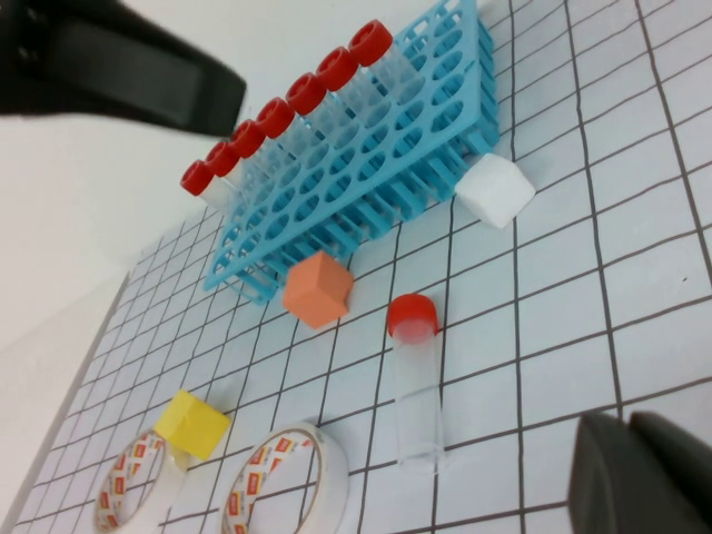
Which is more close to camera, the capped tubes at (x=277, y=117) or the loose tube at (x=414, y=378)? The loose tube.
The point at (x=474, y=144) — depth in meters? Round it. 0.43m.
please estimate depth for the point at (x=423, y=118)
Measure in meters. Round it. 0.45m.
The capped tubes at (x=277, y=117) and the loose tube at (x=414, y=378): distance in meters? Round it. 0.23m.
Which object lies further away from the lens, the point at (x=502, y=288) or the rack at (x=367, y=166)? The rack at (x=367, y=166).
